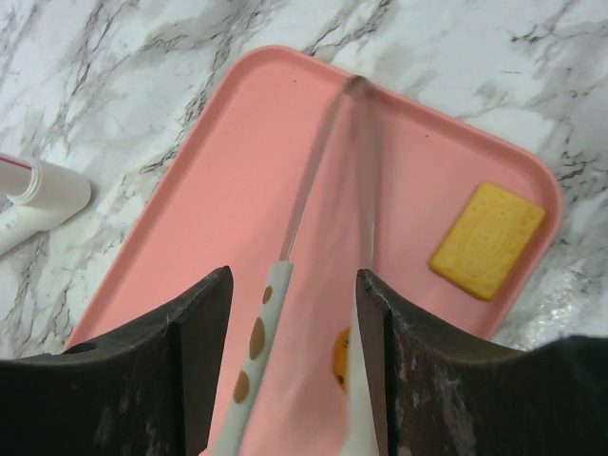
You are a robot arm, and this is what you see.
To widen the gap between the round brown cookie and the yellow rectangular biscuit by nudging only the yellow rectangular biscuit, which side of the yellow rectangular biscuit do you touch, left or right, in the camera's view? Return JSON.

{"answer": "left"}

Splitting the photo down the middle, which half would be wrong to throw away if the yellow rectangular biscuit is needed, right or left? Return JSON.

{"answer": "right"}

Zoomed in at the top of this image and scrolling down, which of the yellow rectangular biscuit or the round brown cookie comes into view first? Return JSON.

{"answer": "the yellow rectangular biscuit"}

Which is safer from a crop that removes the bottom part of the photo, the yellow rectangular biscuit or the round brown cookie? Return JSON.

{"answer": "the yellow rectangular biscuit"}

